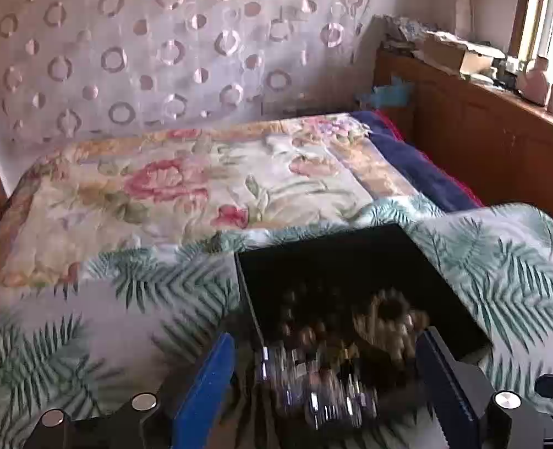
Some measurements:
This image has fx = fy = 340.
Looking through the camera, the box near (448,314) is about 19 cm away.
Looking through the camera, the floral quilt near (195,187) is about 94 cm away.
From where the picture was taken, the hair comb near (316,391) is about 14 cm away.
For the point at (151,400) versus the point at (298,304), the deeper object is the point at (298,304).
